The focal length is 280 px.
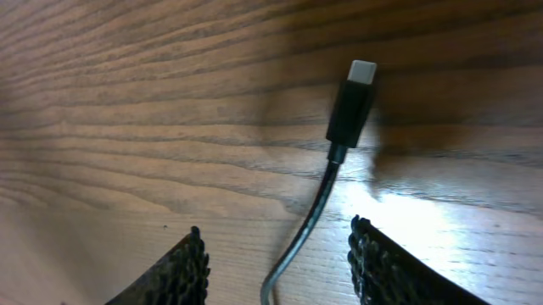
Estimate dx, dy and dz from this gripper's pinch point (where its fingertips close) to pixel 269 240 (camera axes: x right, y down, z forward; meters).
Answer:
(0.000, 0.012, 0.050)

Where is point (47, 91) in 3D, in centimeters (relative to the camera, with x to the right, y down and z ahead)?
(-14.6, -3.9, 18.0)

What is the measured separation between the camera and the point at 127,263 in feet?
0.735

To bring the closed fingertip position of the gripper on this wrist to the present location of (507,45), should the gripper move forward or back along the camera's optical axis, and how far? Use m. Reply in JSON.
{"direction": "back", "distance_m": 0.018}

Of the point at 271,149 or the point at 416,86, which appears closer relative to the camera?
the point at 416,86

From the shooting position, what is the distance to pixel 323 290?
14.3 cm

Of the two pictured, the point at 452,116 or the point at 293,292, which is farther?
the point at 293,292

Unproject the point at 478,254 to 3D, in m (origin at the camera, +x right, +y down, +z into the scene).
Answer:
(0.079, 0.039, 0.102)

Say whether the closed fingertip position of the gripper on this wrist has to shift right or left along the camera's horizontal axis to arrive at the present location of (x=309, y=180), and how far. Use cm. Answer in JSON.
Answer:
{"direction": "right", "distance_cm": 1.8}

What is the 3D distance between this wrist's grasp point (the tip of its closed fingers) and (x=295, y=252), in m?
0.034

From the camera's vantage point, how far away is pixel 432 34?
0.083 metres

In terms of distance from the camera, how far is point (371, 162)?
0.349 ft

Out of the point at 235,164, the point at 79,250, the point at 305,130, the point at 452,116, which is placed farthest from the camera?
the point at 79,250

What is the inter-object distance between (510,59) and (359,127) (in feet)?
0.148

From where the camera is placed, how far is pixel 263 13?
0.102 m

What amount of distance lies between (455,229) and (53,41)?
0.730ft

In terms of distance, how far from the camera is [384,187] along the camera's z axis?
10.8 cm

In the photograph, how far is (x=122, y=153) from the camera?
17.1 centimetres

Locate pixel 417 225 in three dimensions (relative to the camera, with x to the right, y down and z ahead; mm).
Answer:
(58, 30, 108)

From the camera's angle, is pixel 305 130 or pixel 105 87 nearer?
pixel 305 130

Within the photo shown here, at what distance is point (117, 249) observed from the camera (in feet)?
0.729

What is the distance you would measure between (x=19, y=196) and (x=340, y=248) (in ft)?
1.024

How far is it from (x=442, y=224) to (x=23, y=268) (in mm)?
473

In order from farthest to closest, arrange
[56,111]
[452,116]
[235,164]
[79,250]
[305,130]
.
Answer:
1. [79,250]
2. [56,111]
3. [235,164]
4. [305,130]
5. [452,116]

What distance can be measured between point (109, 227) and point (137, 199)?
5.7cm

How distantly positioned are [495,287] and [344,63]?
0.103m

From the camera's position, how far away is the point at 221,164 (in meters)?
0.139
